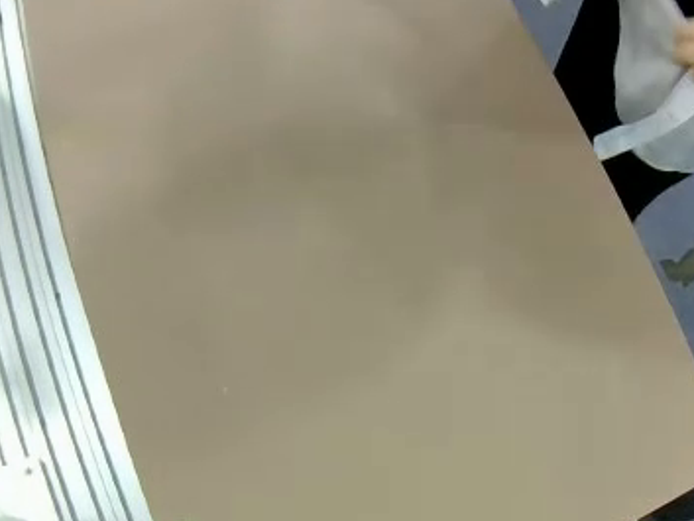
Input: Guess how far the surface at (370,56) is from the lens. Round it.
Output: about 82cm
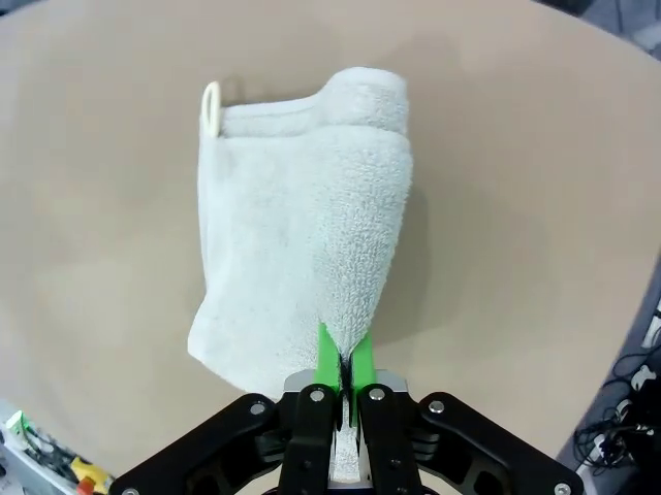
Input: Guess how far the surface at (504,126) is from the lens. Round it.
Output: about 21cm
